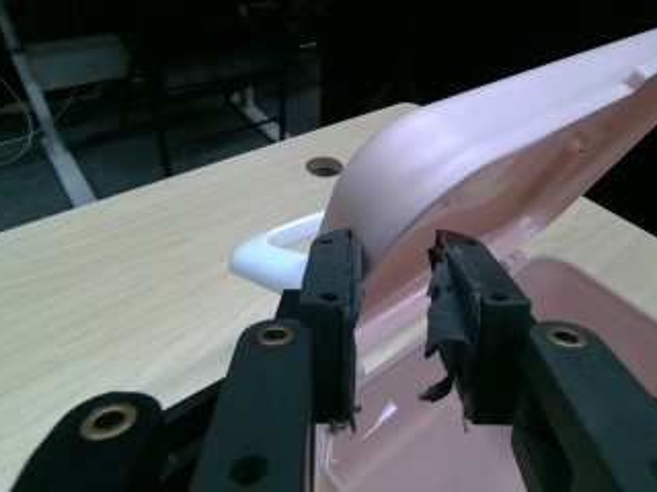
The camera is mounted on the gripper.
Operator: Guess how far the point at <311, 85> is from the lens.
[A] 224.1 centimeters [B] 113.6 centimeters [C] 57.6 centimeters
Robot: A
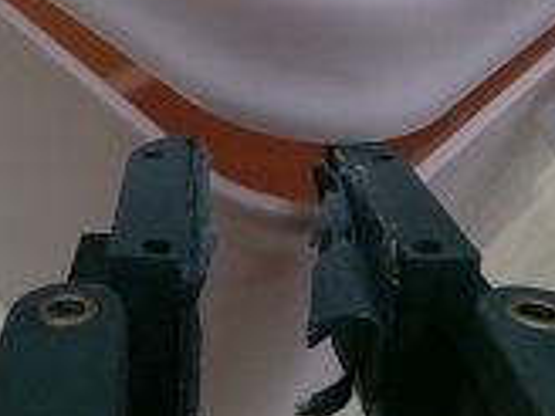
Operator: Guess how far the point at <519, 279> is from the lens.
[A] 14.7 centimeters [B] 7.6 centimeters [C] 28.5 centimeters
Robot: C
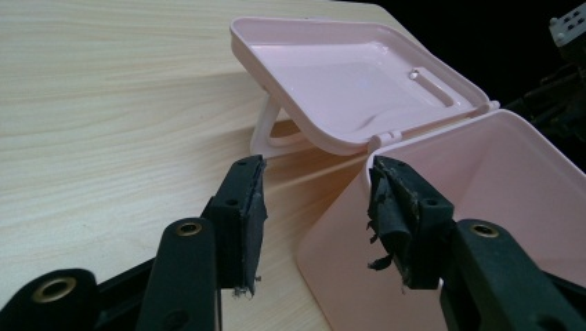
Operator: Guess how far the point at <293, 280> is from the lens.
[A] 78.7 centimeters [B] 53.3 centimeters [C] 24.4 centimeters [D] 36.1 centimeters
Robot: C
